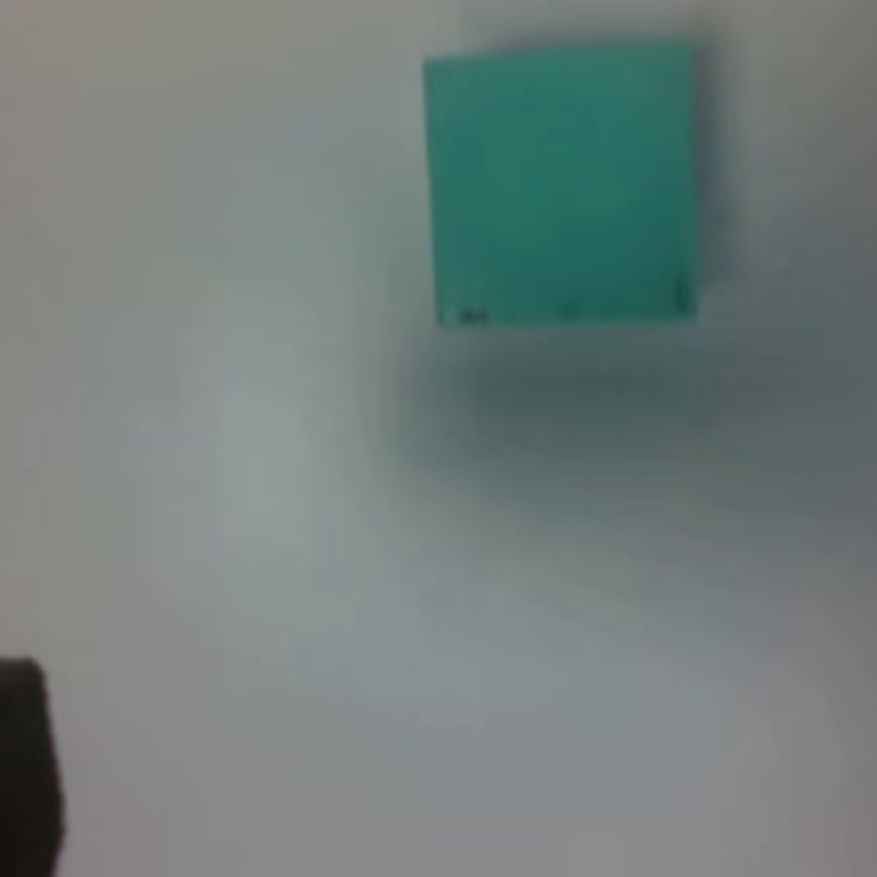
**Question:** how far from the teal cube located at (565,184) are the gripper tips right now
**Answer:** 93 millimetres

